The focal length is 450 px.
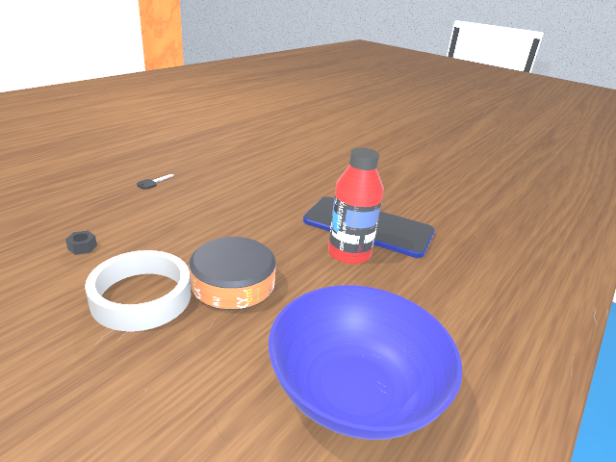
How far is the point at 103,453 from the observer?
30.6cm

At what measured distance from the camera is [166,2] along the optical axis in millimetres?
1487

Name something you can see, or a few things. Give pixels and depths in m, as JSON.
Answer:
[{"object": "nut", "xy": [81, 243], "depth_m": 0.487}, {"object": "bottle", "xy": [356, 208], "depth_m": 0.481}, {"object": "can", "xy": [232, 272], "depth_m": 0.429}, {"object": "bowl", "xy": [364, 361], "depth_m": 0.389}]

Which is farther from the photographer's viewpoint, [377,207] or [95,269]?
[377,207]

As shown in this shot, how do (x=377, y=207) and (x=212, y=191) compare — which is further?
(x=212, y=191)

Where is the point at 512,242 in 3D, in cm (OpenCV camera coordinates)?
(26.6, 1.4, 59.0)

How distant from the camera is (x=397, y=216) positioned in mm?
608

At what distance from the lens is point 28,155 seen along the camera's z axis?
0.695 metres

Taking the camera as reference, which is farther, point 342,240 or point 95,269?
point 342,240

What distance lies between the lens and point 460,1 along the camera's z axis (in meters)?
2.454

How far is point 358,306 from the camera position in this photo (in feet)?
1.336

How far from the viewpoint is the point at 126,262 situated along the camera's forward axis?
45.7 cm

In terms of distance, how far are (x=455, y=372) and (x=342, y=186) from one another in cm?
22.5

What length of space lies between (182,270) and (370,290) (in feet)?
0.599

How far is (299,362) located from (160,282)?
0.179 m

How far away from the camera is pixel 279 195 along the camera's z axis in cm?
64.8

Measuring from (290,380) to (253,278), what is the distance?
112 millimetres

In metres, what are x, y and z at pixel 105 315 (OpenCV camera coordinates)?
(-0.177, 0.073, 0.396)
